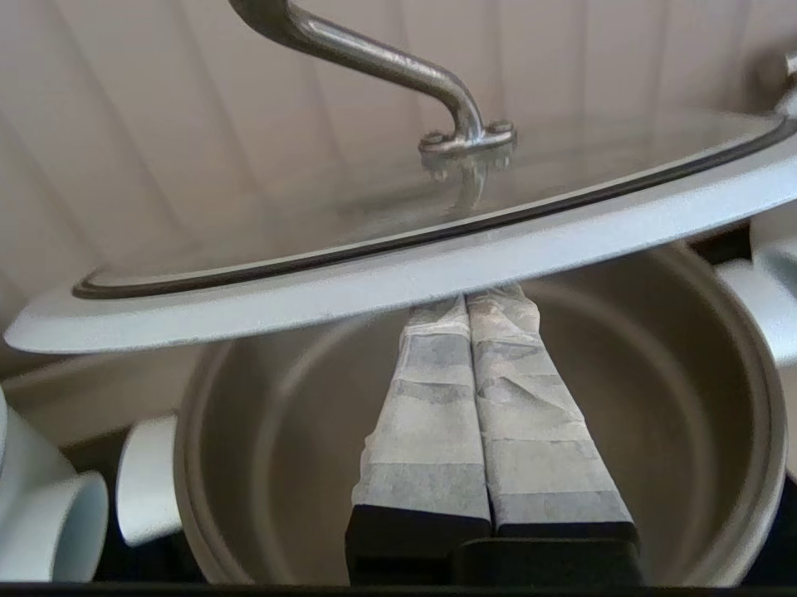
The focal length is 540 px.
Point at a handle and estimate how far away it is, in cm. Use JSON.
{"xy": [145, 496], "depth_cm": 31.4}
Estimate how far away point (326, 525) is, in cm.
33.4
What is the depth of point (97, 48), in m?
0.351
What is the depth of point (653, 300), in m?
0.344
